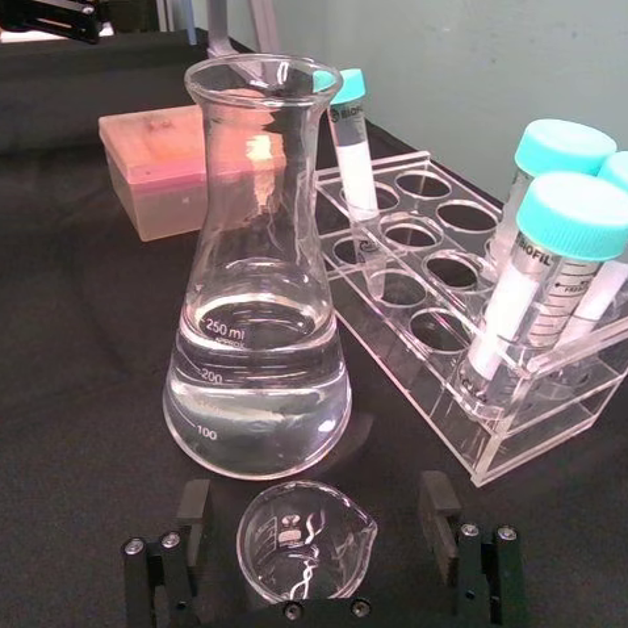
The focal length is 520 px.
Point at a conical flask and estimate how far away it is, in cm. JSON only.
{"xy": [256, 392], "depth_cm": 19.2}
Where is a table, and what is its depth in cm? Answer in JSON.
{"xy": [36, 326], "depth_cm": 27.9}
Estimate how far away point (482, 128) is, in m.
0.730
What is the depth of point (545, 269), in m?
0.169
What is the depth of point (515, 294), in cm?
18.3
